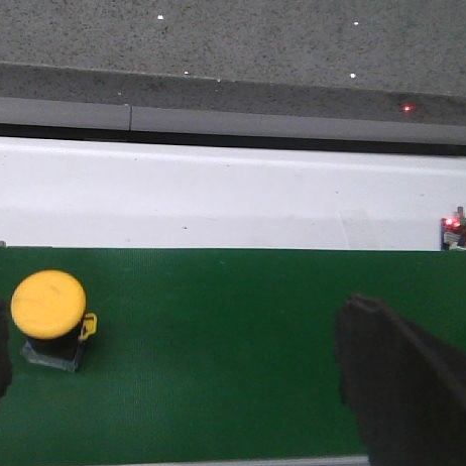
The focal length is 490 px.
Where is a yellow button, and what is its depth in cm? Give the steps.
Pixel: (48, 300)
Edge pixels: (11, 304), (85, 304)
Apparent span = 85 - 11 = 74 px
Physical span ≈ 3.7 cm
Depth = focal length × physical span / apparent span = 490 × 3.7 / 74 = 24.5 cm
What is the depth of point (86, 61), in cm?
42.7
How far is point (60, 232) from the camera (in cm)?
44.0
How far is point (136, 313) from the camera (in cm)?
33.9
